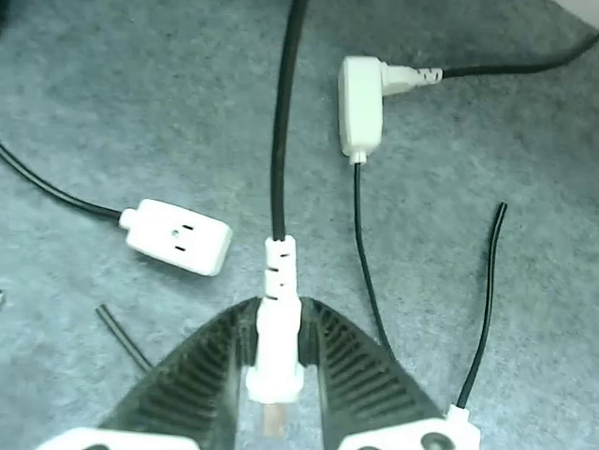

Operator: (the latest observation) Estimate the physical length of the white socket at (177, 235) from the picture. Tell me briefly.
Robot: 6.0 centimeters, roughly.
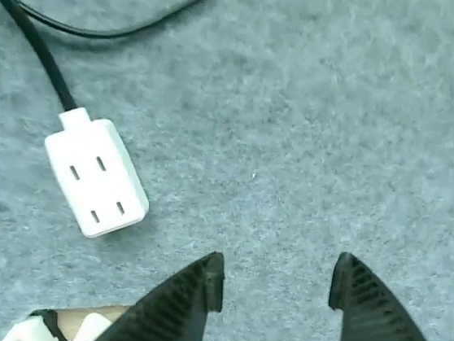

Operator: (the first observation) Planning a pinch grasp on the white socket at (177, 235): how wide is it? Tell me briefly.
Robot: 3.0 centimeters, roughly.
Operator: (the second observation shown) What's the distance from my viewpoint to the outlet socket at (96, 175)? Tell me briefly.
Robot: 16.3 centimeters from the camera.
